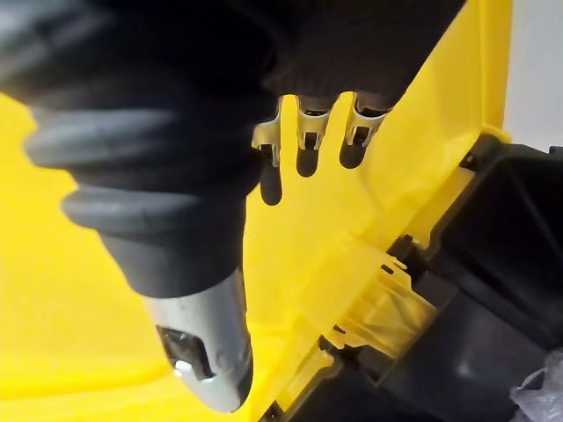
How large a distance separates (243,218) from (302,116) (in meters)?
0.090

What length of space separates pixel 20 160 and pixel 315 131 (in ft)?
0.527

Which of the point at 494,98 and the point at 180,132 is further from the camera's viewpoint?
the point at 494,98

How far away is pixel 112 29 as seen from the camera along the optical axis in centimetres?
3.4

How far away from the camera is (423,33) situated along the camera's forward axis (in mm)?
60

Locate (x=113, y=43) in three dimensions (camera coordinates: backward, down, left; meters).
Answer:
(-0.035, -0.023, 0.021)

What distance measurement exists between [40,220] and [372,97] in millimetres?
189

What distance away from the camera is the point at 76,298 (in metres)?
0.178

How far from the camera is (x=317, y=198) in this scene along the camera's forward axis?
0.783 ft

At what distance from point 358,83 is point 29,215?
7.38 inches

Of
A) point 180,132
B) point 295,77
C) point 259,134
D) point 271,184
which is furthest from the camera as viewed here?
point 271,184

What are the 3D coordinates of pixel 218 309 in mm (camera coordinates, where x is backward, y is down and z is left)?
(-62, 21, 13)

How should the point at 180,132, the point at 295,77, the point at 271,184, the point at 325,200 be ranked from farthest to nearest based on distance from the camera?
the point at 325,200, the point at 271,184, the point at 295,77, the point at 180,132

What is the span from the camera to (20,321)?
16.8 cm

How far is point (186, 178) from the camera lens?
49 mm

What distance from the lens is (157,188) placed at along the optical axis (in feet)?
0.161

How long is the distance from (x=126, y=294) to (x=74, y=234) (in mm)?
54

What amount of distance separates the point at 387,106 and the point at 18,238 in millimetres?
208

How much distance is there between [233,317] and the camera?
0.067 m

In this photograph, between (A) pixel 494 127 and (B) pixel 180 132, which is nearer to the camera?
(B) pixel 180 132

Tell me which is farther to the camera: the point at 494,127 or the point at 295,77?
the point at 494,127

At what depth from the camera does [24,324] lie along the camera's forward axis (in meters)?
0.170

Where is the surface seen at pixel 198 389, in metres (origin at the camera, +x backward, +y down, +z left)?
(-0.068, 0.043, 0.019)
